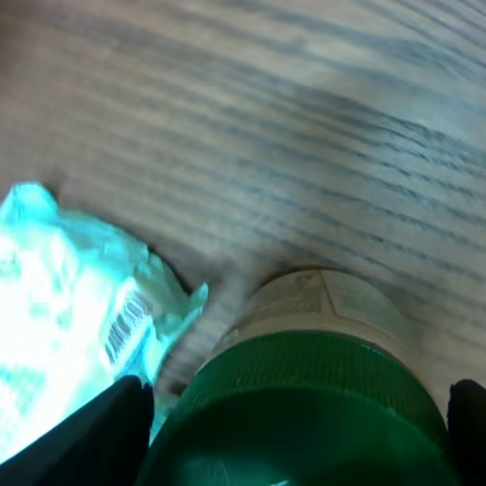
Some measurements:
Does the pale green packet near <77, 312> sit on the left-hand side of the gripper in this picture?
Yes

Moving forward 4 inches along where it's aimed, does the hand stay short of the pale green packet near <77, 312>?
No

